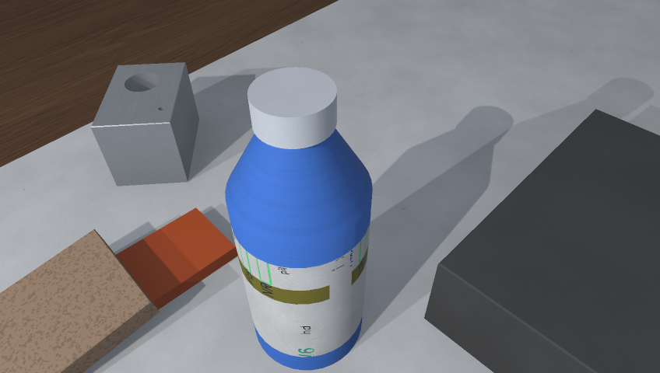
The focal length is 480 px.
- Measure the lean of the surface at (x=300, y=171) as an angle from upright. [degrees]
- 29 degrees
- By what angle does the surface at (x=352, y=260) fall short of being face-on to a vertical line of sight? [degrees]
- 90 degrees
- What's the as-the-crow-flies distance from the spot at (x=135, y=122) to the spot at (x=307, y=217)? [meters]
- 0.186 m
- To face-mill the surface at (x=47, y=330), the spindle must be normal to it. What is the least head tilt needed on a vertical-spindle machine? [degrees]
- 8 degrees
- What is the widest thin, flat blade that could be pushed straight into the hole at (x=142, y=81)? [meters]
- 0.025 m
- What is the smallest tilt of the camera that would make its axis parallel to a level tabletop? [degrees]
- 45 degrees
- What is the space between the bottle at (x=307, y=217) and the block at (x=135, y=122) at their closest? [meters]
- 0.111 m
